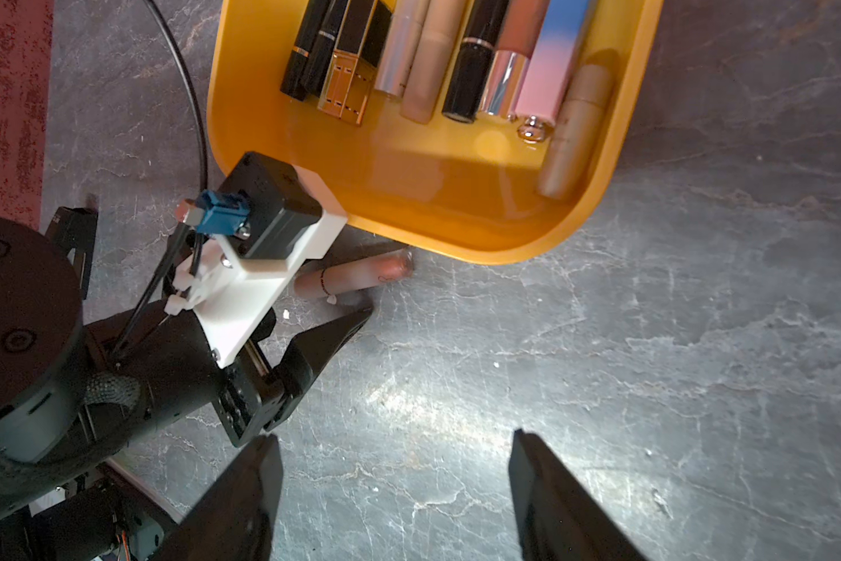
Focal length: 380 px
In the gripper frame, what is the left/right and up/down move toward the lipstick located at (x=571, y=11) in inches? Use signs: + is right and up. 3.5, 3.8
Along the approach vector, what's the offset from the TCP to the lipstick located at (x=571, y=11) in inches? 6.3
